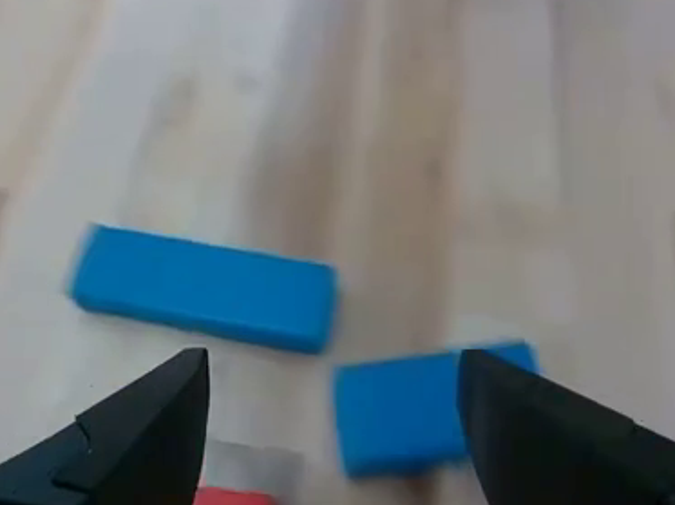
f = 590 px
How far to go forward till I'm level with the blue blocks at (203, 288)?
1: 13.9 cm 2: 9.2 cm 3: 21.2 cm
2
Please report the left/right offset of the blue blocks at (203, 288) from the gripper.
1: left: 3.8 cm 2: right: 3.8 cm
1
